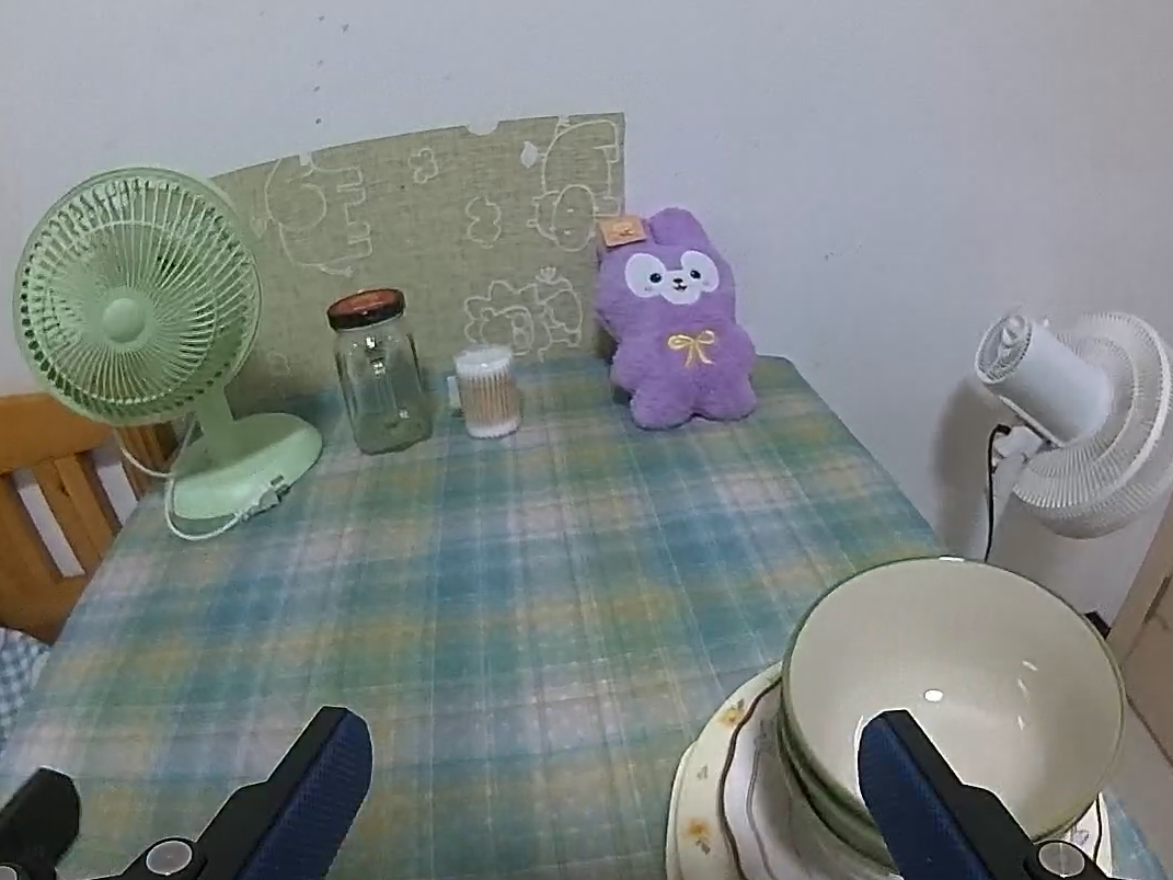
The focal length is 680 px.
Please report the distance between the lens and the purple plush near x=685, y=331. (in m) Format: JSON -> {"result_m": 0.59}
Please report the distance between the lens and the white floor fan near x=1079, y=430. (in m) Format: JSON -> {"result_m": 0.63}
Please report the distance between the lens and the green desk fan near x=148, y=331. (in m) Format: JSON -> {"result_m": 0.39}
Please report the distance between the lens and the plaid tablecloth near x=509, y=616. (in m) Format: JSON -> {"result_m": 0.43}
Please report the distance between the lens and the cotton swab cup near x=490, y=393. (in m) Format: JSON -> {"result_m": 0.59}
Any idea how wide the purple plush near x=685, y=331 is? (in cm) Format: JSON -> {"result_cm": 12}
